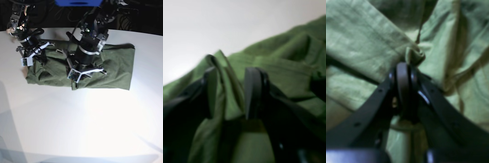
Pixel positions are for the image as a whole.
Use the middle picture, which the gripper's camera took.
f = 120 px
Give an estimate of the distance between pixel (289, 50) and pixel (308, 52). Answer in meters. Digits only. 0.034
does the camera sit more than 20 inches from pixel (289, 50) Nope.
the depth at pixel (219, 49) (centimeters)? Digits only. 24.4
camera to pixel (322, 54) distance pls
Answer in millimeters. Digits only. 209
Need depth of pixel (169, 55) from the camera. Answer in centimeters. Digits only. 24.2
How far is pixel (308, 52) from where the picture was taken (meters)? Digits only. 0.214
